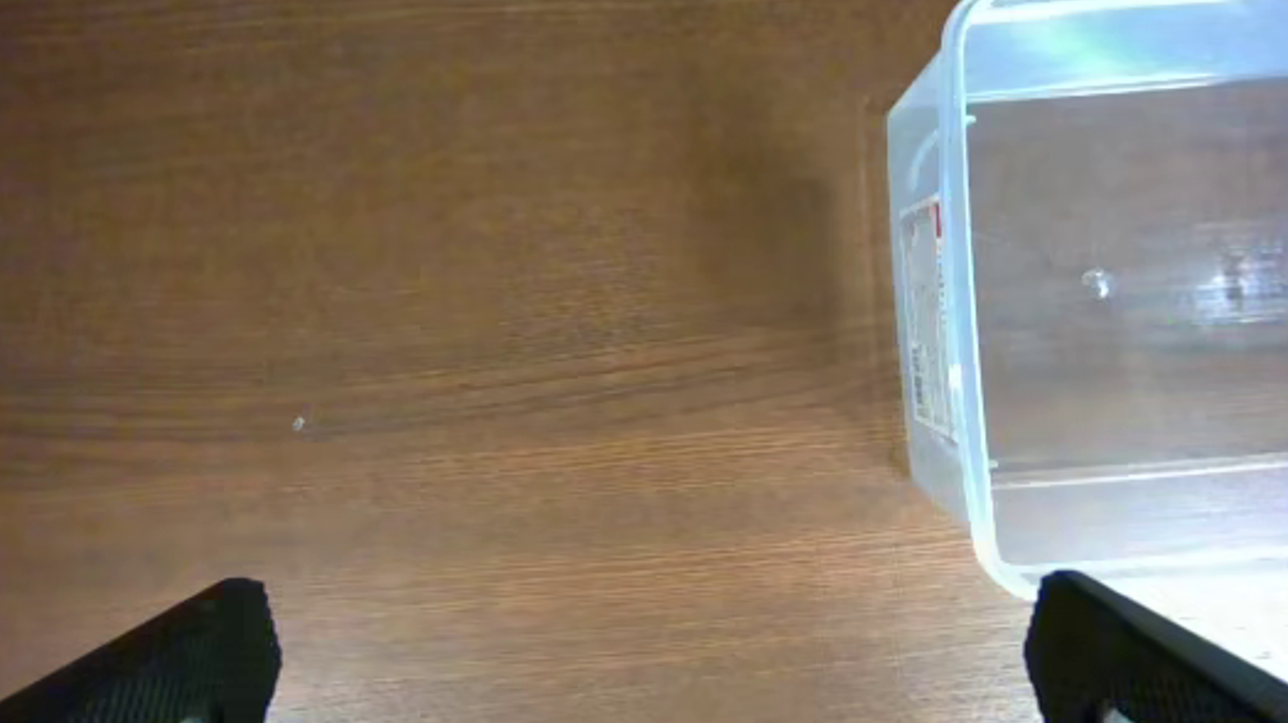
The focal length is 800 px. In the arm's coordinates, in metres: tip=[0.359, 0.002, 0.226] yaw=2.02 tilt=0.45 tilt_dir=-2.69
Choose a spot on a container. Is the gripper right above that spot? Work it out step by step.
Container: at (1166, 124)
Where the gripper would land: (658, 417)
Error right in the image ≈ 0.211 m
Error up in the image ≈ 0.124 m
Image right, in the arm's axes = (cos(yaw), sin(yaw)) = (cos(2.02), sin(2.02)) = (-0.434, 0.901)
Image up, in the arm's axes = (-sin(yaw), cos(yaw)) = (-0.901, -0.434)
Move = error right × image right + error up × image up = 0.211 × (-0.434, 0.901) + 0.124 × (-0.901, -0.434) = (-0.203, 0.136) m
New position = tip + move = (0.359, 0.002) + (-0.203, 0.136) = (0.156, 0.138) m
Distance to move = √((-0.203)² + 0.136²) = 0.244 m
Lined up (within 0.02 m)? 0.244 ≥ 0.02, so no
